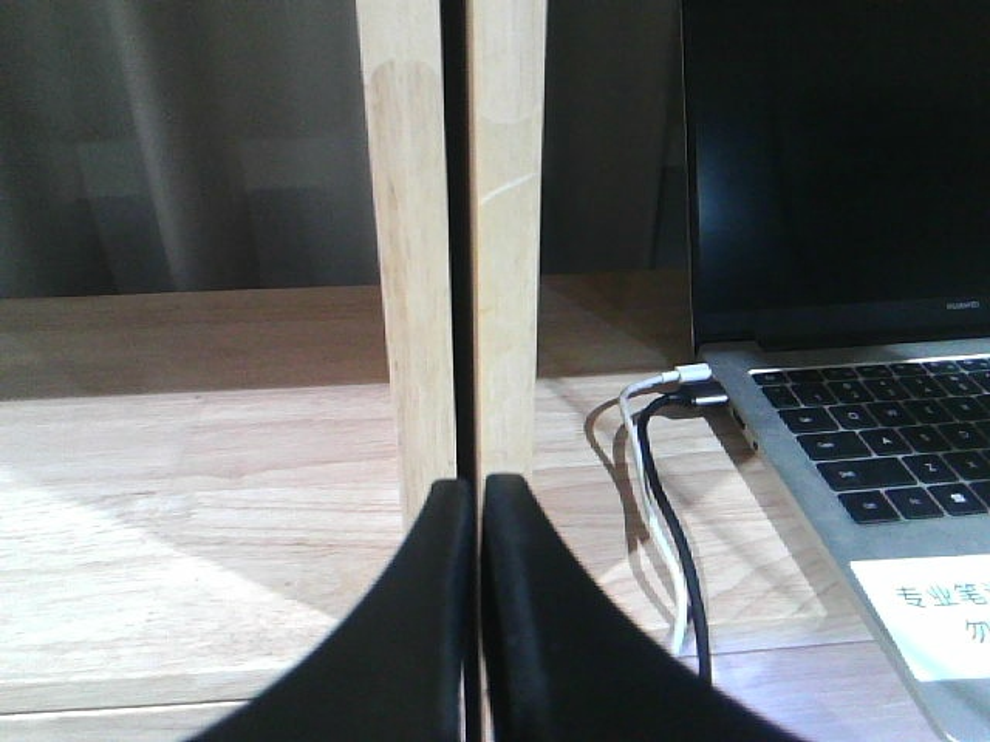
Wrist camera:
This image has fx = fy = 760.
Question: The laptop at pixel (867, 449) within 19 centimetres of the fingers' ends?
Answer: no

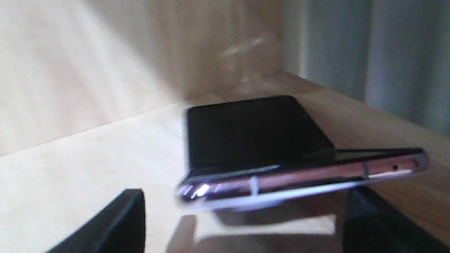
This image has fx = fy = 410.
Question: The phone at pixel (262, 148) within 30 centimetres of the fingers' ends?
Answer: yes

